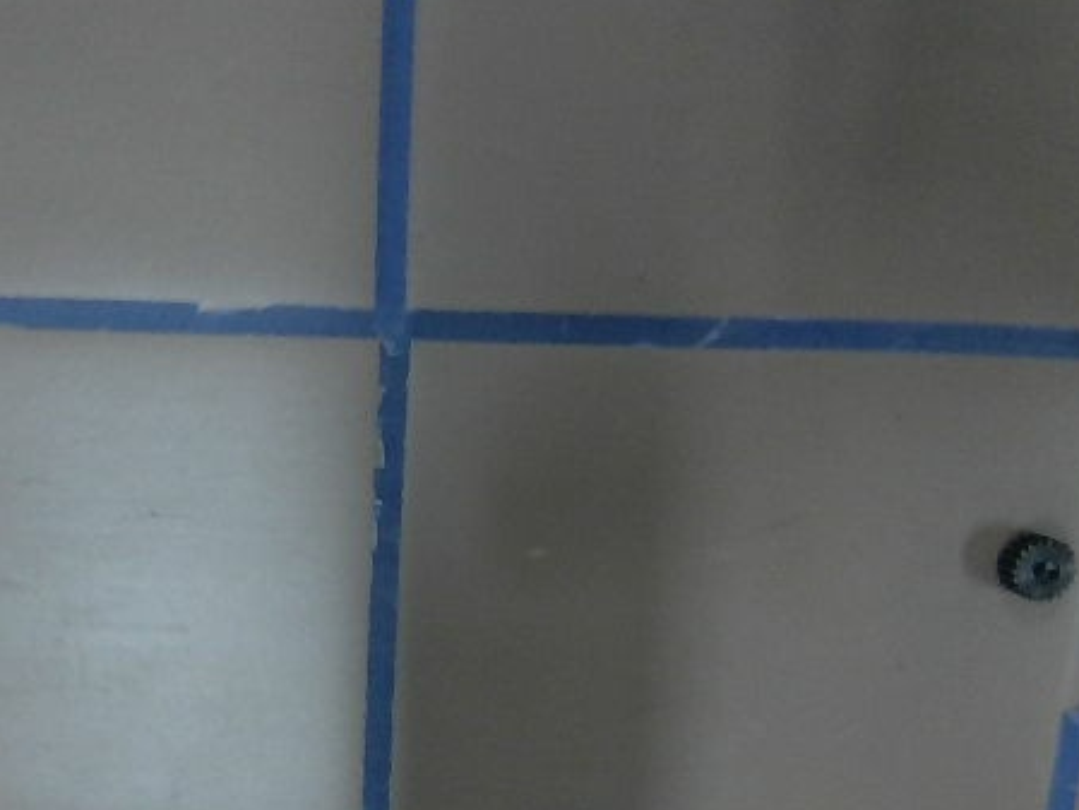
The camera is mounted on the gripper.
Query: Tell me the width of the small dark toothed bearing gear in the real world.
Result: 25 millimetres.
